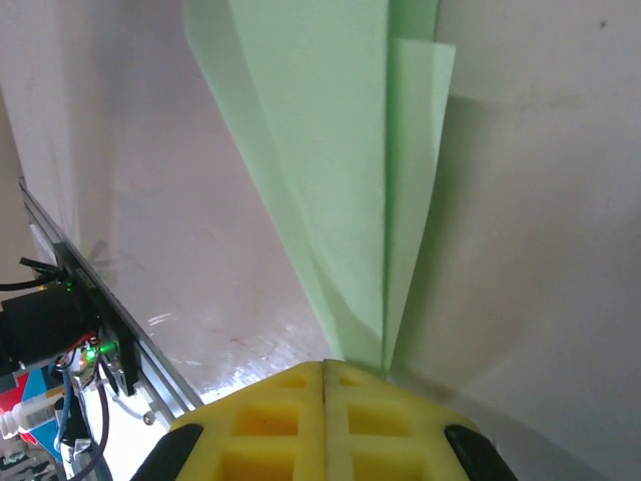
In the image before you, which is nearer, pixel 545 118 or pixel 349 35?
pixel 545 118

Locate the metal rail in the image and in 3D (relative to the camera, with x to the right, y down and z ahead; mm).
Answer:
[126,319], at (-150, 62, 307)

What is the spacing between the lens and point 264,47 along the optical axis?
0.105m

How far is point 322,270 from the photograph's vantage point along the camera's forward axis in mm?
108

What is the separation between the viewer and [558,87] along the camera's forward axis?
0.060 metres

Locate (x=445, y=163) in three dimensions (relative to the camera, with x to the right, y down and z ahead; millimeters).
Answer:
(25, -15, 77)

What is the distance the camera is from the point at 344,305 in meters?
0.105

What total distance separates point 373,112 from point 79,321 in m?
0.360

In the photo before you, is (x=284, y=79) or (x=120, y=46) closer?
(x=284, y=79)

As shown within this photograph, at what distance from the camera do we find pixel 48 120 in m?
0.330

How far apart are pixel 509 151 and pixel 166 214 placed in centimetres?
16.0

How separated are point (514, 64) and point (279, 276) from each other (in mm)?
90

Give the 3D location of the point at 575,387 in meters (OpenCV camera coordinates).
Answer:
(0.046, 0.026, 0.069)

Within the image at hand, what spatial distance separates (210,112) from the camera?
13.6 centimetres

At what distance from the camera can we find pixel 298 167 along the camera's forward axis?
10.5cm

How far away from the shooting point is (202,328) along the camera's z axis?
0.625 feet
